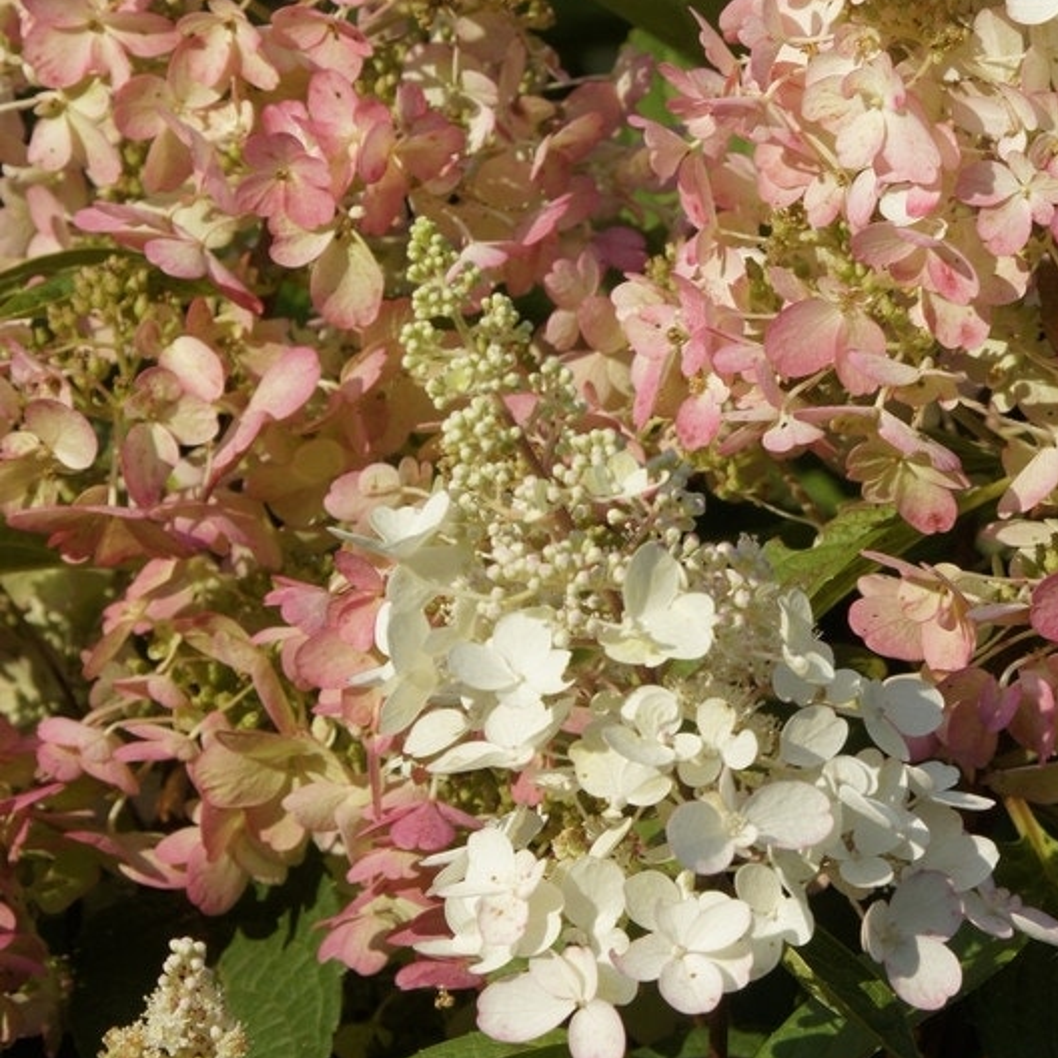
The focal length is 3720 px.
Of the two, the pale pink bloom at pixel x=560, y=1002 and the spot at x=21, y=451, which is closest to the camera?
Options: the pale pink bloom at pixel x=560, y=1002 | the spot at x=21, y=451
the pale pink bloom at pixel x=560, y=1002

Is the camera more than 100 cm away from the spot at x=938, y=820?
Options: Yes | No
No

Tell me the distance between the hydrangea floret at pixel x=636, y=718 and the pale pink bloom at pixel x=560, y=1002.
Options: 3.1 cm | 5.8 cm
5.8 cm

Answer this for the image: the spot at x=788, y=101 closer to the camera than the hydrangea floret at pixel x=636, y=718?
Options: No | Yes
No

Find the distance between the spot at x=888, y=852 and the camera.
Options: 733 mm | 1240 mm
733 mm

